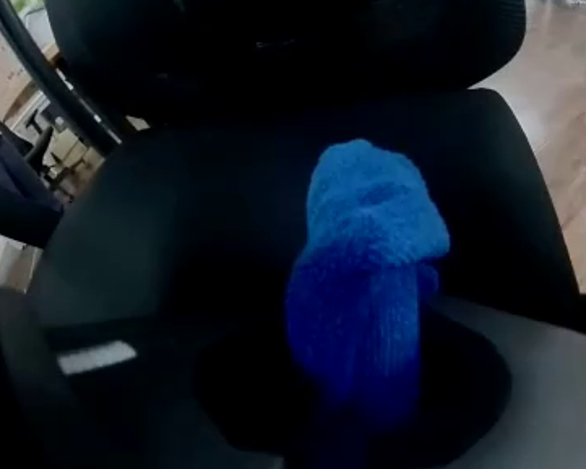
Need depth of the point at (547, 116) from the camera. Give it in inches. 23 in from the camera.
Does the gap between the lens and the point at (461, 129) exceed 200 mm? no
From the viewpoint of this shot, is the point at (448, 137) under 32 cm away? yes
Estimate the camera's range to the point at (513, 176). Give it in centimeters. The camera is 11 cm from the point at (513, 176).
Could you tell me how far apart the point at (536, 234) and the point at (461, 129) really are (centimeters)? Roughly 9 cm.
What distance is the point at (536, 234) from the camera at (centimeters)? The camera is 10 cm from the point at (536, 234).
